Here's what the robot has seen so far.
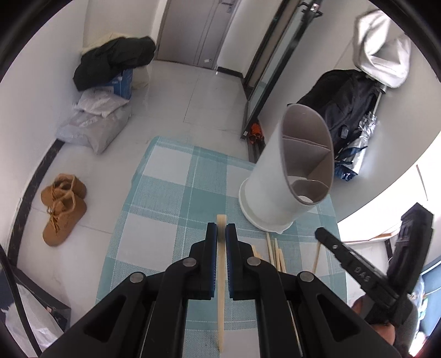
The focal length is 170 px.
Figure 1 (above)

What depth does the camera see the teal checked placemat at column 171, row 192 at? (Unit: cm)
~26.0 cm
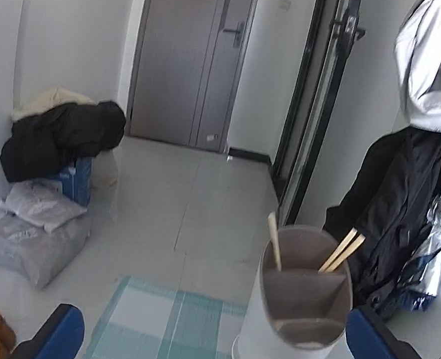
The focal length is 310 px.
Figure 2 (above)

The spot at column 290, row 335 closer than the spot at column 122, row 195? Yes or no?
yes
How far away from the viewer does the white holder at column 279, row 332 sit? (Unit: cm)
~26.7 cm
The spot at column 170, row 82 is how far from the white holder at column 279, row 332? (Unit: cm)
~237.4 cm
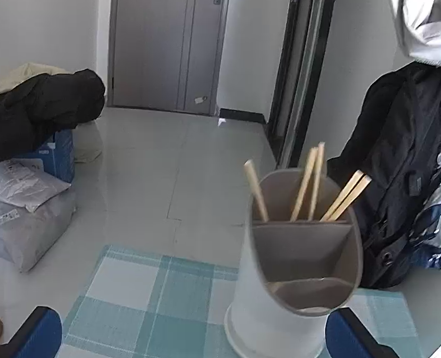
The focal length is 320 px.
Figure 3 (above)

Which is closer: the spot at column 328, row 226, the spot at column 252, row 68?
the spot at column 328, row 226
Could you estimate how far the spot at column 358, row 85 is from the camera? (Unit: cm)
~88.1 cm
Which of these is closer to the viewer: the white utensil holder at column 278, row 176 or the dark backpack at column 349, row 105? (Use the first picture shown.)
the white utensil holder
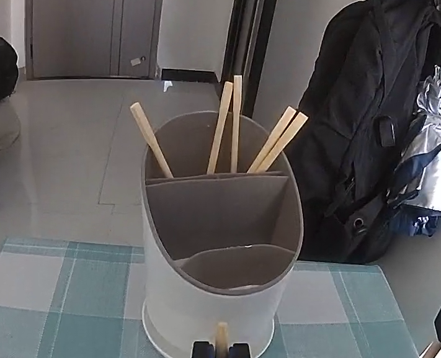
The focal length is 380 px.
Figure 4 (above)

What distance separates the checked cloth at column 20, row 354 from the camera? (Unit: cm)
~26.4 cm
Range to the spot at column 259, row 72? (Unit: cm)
~96.8 cm
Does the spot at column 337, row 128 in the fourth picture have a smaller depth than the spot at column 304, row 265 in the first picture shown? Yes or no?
no
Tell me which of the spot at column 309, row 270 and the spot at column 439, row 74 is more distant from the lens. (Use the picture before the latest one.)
the spot at column 439, row 74
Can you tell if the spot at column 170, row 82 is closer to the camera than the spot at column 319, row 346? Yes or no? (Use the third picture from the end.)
no
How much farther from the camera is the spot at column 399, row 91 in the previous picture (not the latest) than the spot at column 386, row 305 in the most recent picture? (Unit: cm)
8.5 cm
